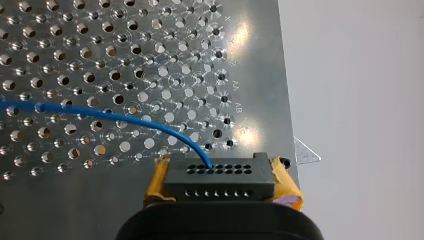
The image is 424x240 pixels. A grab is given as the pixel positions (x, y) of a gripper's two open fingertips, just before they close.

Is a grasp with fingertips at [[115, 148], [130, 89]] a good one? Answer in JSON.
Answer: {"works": true}

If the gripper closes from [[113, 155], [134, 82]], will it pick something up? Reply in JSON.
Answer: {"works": true}

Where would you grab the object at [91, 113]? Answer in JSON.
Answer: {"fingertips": [[116, 144], [131, 92]]}

